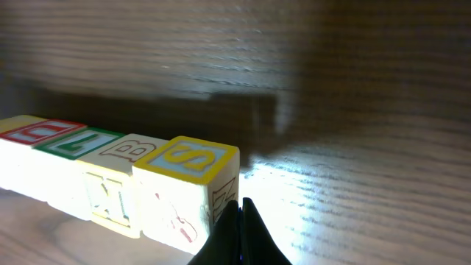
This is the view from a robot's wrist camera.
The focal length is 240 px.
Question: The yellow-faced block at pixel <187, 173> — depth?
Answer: About 8 cm

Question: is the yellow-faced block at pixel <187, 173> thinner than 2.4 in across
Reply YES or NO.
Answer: YES

